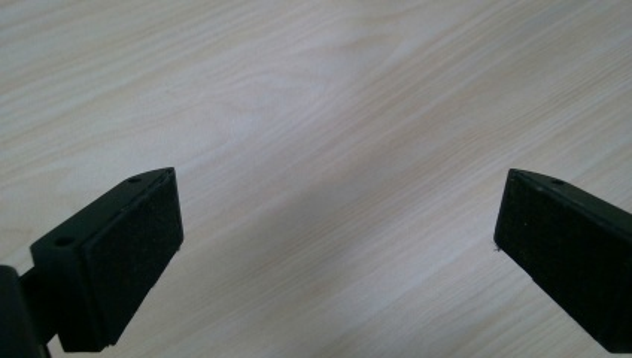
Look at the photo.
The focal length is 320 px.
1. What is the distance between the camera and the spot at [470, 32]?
It's roughly 8.3 inches from the lens.
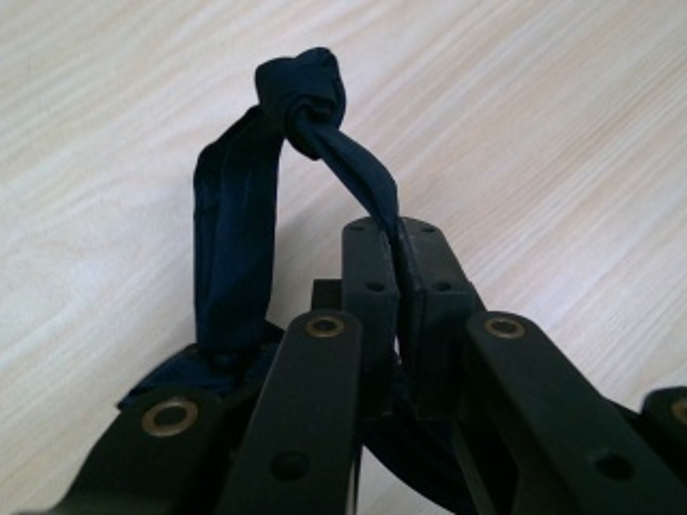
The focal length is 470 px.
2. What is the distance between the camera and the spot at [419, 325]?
It's roughly 3.3 inches from the lens.
